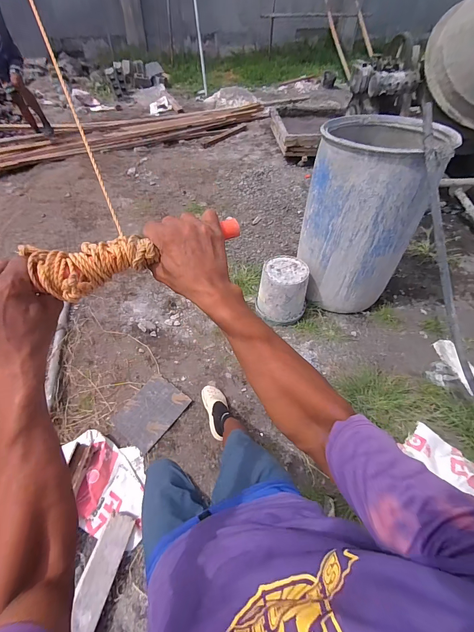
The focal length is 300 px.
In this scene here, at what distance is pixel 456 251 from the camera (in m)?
2.212

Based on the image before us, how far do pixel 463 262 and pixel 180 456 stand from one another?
7.535 ft

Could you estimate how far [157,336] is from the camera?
1.683 meters

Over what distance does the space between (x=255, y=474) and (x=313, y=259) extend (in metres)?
1.247

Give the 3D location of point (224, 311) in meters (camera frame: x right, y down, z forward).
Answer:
(-0.016, -0.006, 0.351)

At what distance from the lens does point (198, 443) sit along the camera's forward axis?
133.9cm

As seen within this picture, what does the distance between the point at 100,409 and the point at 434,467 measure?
4.867 ft

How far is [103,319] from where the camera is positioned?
1.724 m

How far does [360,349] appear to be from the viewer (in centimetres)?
167.9

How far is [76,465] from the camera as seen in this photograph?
119.9 centimetres

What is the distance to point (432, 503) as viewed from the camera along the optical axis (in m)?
0.230

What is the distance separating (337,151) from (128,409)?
151.8 centimetres

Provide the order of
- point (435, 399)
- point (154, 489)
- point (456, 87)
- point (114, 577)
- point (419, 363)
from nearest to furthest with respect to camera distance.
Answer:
point (154, 489), point (114, 577), point (435, 399), point (419, 363), point (456, 87)

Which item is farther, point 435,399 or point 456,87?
point 456,87

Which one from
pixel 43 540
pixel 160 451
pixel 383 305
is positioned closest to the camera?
pixel 43 540

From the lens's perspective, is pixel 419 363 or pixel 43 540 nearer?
pixel 43 540

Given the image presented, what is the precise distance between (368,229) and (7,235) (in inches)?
99.84

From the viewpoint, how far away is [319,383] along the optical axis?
352mm

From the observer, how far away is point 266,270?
1.653 m

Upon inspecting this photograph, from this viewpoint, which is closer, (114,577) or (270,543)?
(270,543)

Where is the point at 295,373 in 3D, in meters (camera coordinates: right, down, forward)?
(0.067, 0.067, 0.352)

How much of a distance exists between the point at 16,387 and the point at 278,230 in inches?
92.93

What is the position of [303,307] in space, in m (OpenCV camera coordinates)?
(0.393, -0.053, 1.785)
